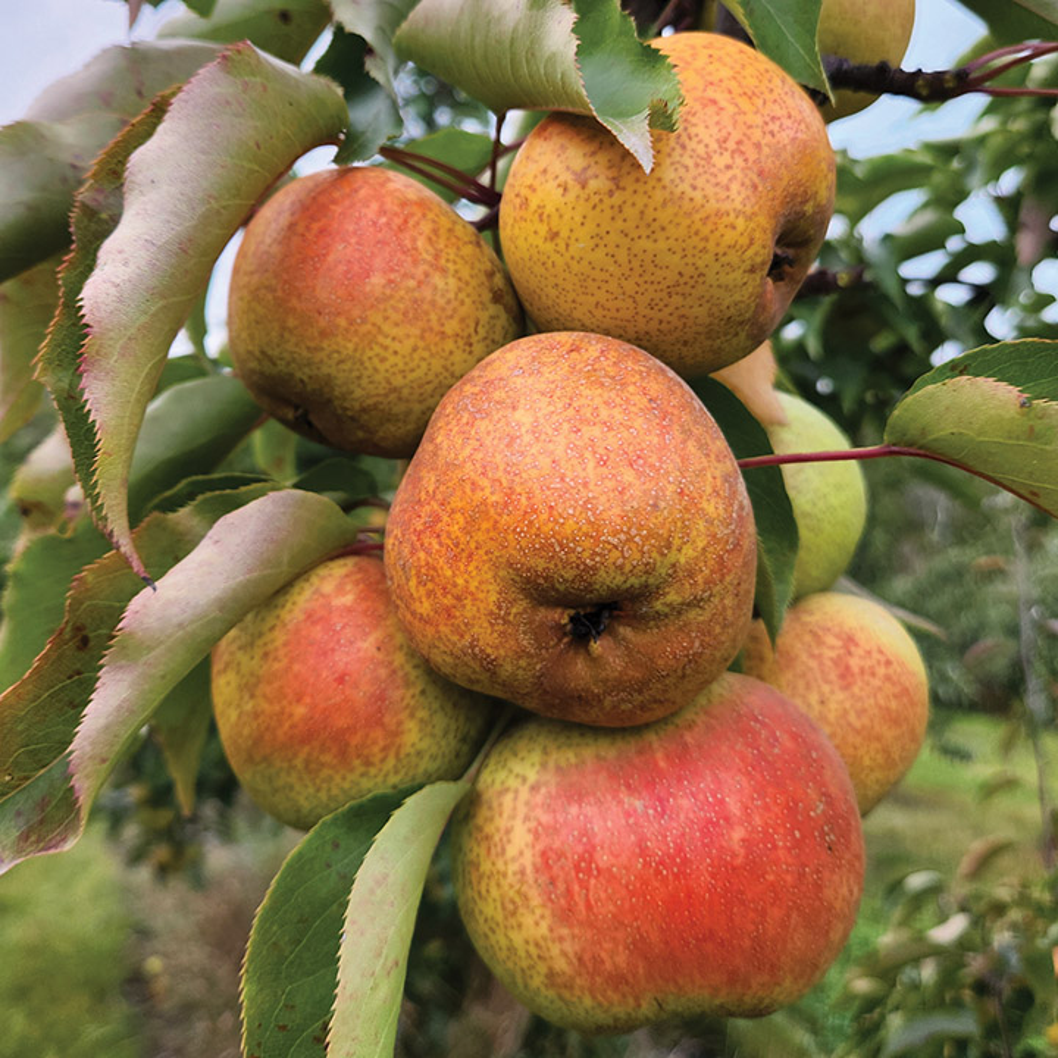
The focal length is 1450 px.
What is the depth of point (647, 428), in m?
0.25
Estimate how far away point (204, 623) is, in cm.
25.8
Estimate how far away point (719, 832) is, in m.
0.27
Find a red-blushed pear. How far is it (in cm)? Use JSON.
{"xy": [661, 861], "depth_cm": 26.7}
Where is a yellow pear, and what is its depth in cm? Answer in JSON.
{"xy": [676, 215], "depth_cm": 25.9}
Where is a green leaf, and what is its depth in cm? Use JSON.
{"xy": [181, 243], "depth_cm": 24.7}
